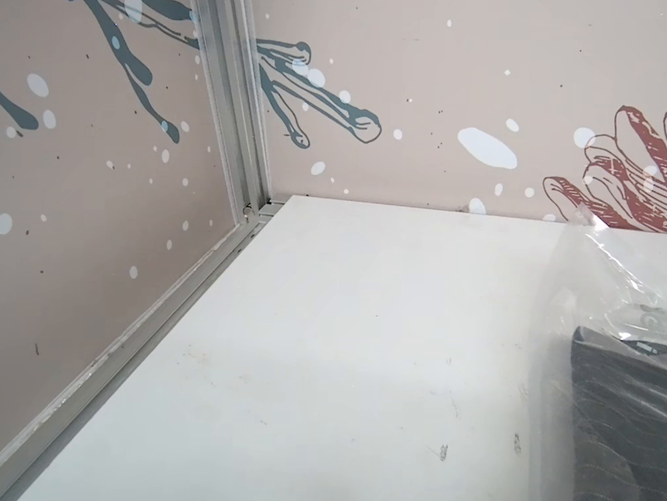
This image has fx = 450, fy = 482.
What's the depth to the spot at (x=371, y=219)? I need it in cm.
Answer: 44.6 centimetres
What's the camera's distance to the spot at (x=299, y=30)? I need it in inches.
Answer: 18.3 inches
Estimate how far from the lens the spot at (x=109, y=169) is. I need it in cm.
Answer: 37.1 centimetres
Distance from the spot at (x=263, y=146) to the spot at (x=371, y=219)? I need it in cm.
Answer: 16.1 centimetres
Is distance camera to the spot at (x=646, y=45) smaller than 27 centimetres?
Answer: Nope
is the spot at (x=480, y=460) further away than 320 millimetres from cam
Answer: Nope
